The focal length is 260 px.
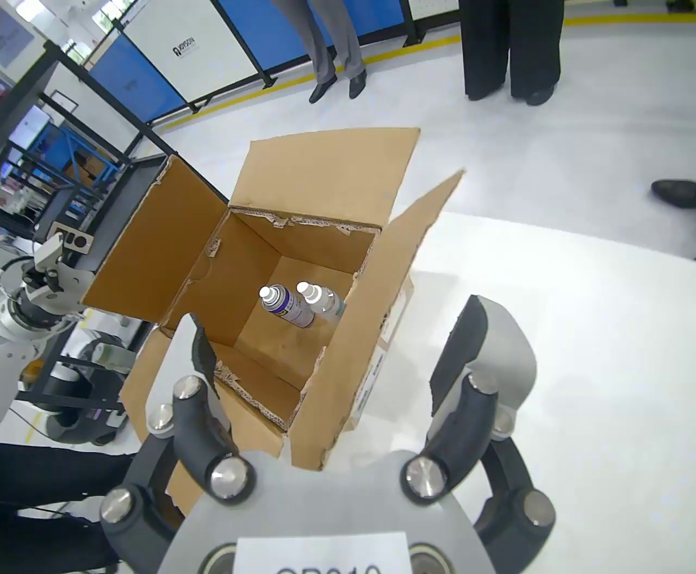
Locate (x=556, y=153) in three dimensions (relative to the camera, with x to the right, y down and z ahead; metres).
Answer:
(0.860, -0.537, 0.962)

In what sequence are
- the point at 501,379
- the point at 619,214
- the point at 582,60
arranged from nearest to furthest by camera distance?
the point at 501,379, the point at 619,214, the point at 582,60

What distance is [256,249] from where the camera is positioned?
0.489m

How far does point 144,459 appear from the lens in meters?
0.069

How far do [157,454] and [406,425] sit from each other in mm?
332

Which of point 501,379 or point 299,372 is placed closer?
point 501,379

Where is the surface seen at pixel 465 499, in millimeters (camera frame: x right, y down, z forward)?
(141, 234, 283)

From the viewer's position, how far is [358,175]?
0.983ft

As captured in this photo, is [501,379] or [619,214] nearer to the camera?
[501,379]

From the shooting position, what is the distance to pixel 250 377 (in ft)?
1.200

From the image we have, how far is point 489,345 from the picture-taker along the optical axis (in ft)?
0.250

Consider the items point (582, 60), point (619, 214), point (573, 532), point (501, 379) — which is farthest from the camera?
point (582, 60)

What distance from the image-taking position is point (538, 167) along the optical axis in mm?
972

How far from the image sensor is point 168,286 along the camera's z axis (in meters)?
0.396

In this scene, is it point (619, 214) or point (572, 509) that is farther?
point (619, 214)

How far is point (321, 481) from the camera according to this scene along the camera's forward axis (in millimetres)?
56

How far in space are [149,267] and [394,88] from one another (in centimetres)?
182.3

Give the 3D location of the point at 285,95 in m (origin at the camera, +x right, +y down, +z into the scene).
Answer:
(-0.451, -1.636, 2.137)

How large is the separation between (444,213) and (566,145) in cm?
99.3

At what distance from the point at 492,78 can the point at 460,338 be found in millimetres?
1586

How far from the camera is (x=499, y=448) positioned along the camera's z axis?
0.074 metres

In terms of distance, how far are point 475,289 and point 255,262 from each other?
0.377 meters

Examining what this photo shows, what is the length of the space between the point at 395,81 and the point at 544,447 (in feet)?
6.545
